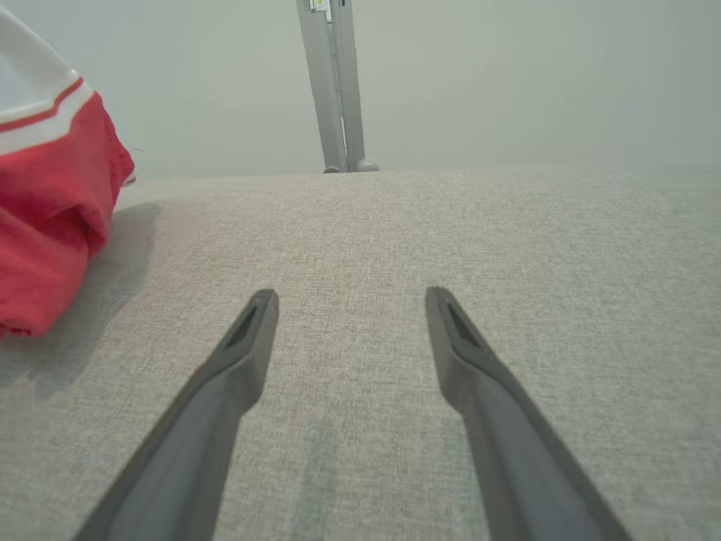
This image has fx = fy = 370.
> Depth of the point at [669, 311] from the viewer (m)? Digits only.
0.174
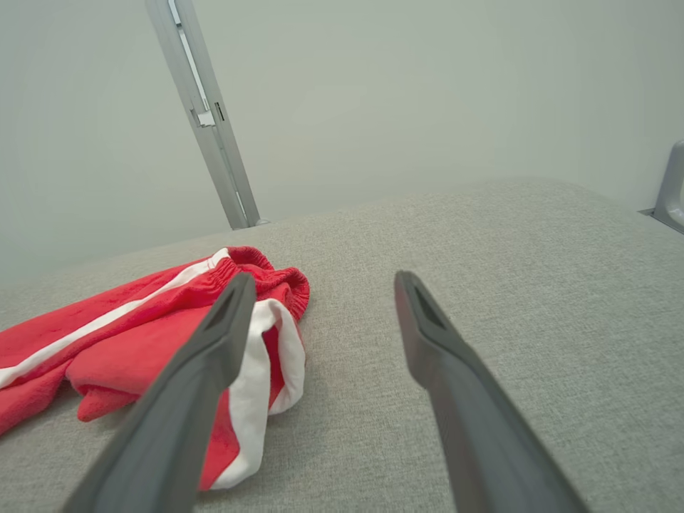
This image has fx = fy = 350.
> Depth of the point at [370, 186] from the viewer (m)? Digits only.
0.788
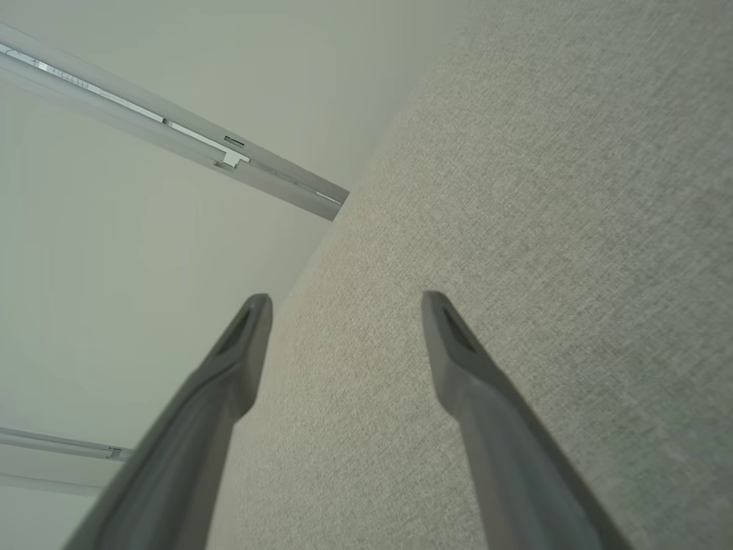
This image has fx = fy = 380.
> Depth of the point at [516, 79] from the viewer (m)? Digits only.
0.232
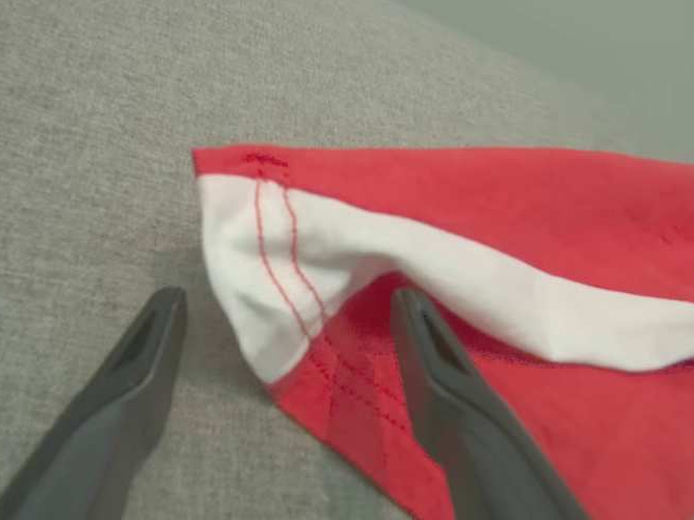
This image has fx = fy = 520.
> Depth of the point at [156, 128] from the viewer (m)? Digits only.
0.133
